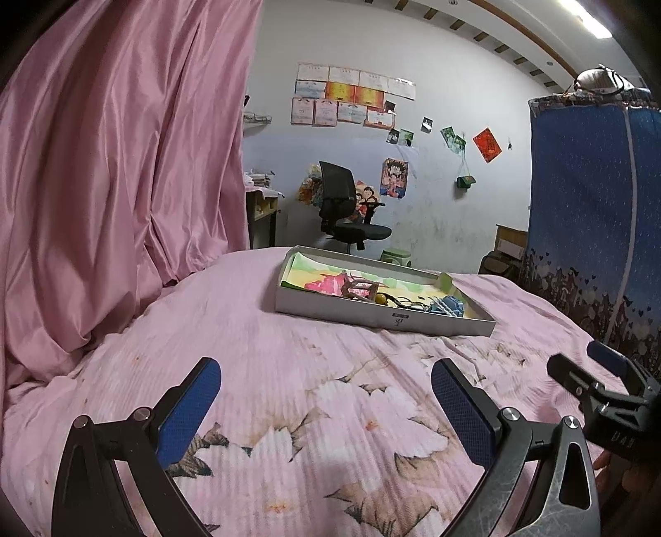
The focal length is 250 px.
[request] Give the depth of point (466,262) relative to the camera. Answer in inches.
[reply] 98.1 in
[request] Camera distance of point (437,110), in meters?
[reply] 1.925 m
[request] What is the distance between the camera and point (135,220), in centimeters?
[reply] 45.5 cm
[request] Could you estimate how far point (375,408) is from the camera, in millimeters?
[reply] 161 mm
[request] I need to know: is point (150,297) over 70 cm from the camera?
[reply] no
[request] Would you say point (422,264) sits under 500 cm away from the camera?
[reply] yes
